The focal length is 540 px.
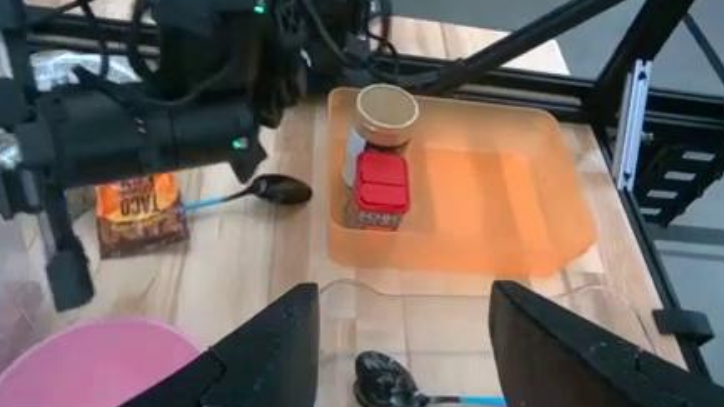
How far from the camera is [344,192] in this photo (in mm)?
540

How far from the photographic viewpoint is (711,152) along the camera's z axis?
74.6cm

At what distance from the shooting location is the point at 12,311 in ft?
1.24

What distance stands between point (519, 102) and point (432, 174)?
0.18m

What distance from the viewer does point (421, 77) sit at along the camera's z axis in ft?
2.20

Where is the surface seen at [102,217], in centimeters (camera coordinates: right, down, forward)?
(-23.7, 1.3, 49.1)

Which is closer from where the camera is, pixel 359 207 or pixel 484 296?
pixel 359 207

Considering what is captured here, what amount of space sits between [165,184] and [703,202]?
1.98 m

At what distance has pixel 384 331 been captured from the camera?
480 mm

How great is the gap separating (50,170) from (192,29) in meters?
0.11

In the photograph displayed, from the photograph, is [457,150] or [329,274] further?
[457,150]

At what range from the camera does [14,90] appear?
283 millimetres

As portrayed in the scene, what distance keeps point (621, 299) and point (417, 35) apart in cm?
44.6

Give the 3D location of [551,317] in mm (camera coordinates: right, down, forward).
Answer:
(31, 18, 87)

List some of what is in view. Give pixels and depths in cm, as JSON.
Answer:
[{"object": "brown packet", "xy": [135, 214], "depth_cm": 49.6}, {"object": "spoon", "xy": [267, 192], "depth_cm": 53.7}]

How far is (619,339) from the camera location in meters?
0.08

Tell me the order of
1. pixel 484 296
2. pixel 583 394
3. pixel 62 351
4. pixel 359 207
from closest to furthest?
pixel 583 394 → pixel 62 351 → pixel 359 207 → pixel 484 296

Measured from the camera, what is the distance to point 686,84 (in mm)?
2352
